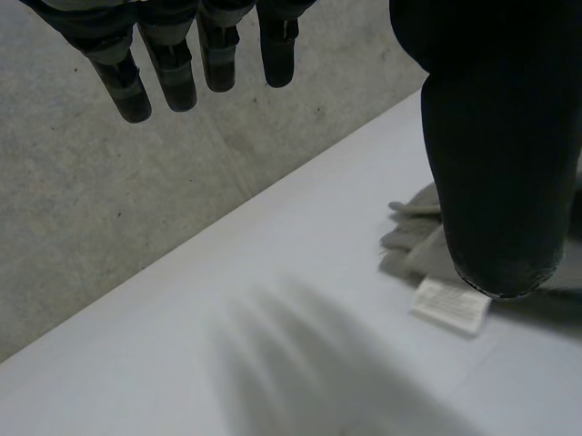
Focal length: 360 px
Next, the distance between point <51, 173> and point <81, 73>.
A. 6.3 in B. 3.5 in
A. 6.3 in

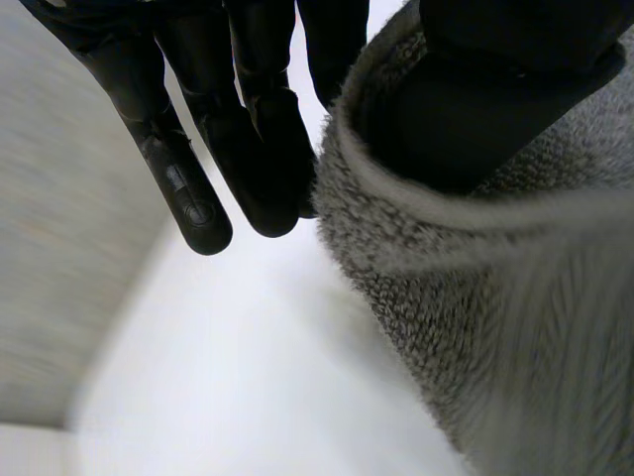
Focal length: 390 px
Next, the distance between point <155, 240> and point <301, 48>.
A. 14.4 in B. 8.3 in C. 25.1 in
A. 14.4 in

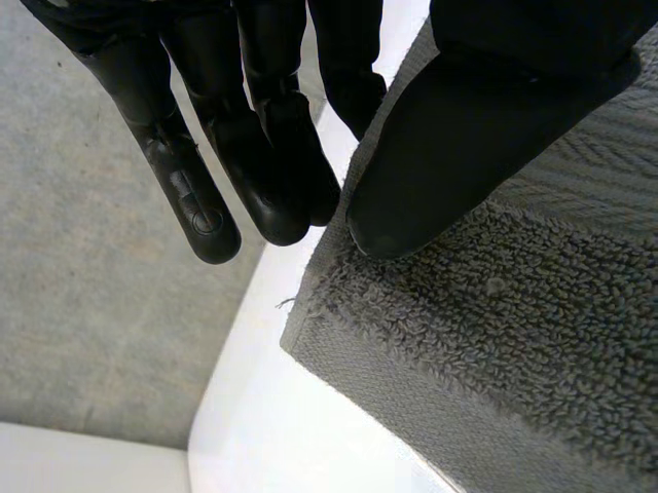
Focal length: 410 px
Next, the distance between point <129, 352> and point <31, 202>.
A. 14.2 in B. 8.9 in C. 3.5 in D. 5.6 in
B. 8.9 in

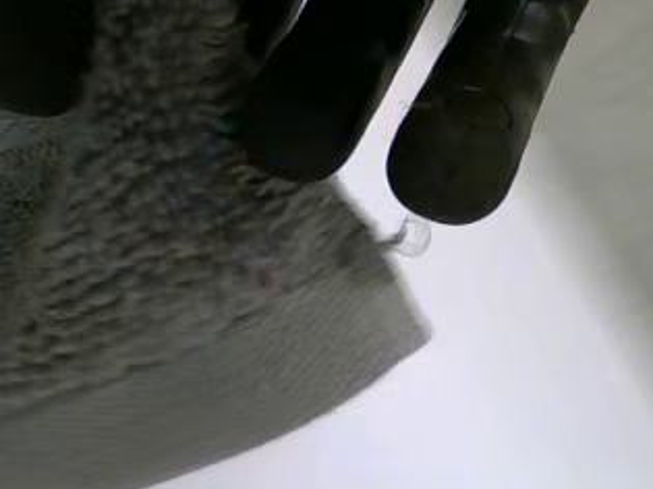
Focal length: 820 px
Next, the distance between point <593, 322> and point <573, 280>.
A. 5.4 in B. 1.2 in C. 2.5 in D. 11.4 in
B. 1.2 in

